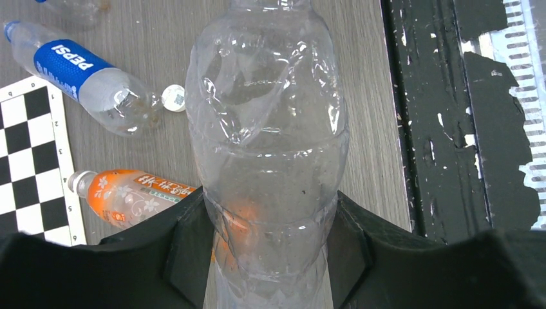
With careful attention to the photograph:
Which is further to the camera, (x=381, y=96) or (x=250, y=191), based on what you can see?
(x=381, y=96)

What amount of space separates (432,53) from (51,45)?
0.409 m

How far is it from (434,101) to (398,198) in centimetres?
10.6

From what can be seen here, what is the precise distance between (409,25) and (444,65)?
0.056 m

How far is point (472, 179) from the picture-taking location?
0.889ft

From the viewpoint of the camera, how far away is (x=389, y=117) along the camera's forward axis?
0.951ft

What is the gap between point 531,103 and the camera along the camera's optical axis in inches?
10.48

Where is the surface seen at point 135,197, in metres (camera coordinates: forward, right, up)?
(0.266, -0.132, -0.041)

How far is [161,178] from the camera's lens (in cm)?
29.4

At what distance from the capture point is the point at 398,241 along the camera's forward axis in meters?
0.073

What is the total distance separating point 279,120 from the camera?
73 millimetres

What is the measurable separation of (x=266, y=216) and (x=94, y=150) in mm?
342

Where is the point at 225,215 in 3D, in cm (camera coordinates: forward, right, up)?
(8.7, -1.5, -1.9)

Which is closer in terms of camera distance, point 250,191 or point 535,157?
point 250,191

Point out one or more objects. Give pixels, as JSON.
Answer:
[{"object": "clear bottle", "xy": [267, 116]}]

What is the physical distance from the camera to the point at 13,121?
1.202 ft

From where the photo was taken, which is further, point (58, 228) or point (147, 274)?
point (58, 228)

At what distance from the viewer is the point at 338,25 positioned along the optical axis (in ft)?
1.002
